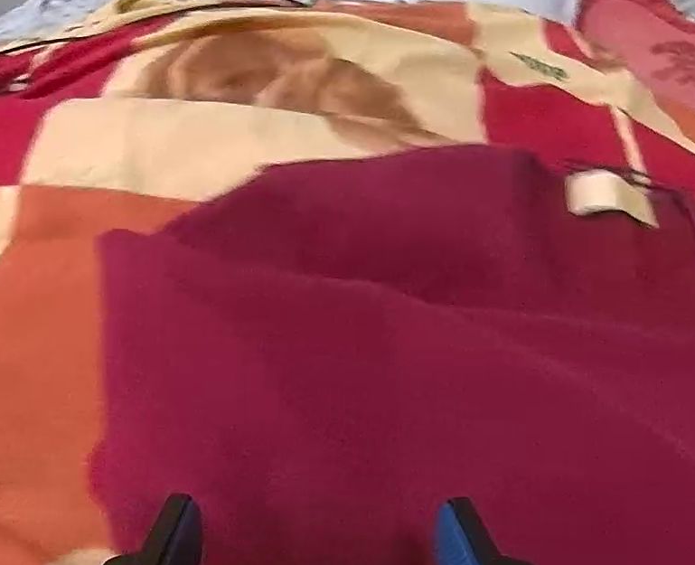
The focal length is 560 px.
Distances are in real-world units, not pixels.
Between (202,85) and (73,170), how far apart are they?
11.6 centimetres

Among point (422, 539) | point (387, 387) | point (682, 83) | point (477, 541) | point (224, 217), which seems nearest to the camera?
point (477, 541)

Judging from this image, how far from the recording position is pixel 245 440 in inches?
5.97

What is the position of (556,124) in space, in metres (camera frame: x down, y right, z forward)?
(-0.127, 0.161, 0.402)

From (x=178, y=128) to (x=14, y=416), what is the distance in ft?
0.474

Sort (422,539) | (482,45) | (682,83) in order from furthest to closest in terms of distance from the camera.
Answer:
(682,83), (482,45), (422,539)

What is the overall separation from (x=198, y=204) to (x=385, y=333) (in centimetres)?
9.9

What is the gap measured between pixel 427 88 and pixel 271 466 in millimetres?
306

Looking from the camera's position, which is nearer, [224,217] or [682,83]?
[224,217]

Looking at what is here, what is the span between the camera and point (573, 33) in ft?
1.662

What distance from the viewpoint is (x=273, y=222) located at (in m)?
0.204

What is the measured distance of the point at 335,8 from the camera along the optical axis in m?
0.446

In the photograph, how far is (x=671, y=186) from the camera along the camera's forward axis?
14.97 inches

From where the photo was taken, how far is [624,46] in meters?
0.723

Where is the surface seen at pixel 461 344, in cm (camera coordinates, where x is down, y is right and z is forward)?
(2.1, 4.0, 19.0)

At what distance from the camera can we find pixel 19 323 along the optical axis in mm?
191

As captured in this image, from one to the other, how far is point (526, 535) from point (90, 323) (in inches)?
6.75

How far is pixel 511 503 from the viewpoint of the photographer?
15.4 cm

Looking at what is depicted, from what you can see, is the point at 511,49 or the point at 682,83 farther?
the point at 682,83

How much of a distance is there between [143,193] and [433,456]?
16.0 cm

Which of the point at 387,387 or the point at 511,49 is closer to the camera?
the point at 387,387

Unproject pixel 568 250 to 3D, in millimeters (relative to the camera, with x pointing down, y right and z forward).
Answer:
(-16, 95, 229)

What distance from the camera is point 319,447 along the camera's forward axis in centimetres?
15.6
